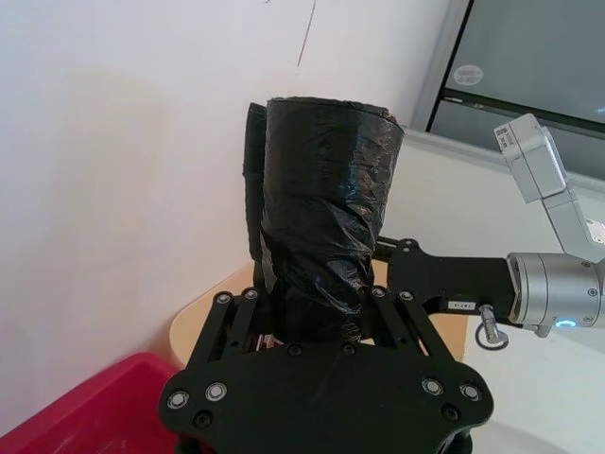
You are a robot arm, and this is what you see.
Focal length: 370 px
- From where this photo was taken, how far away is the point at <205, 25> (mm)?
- Roughly 241 millimeters.
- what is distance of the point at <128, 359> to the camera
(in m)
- Roughly 0.289 meters.
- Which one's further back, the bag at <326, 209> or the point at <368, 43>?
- The point at <368, 43>.
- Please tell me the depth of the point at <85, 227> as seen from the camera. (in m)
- Roughly 0.223 meters.
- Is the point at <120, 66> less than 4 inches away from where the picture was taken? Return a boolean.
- False
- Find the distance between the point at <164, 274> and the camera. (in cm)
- Roughly 30.9 centimeters.
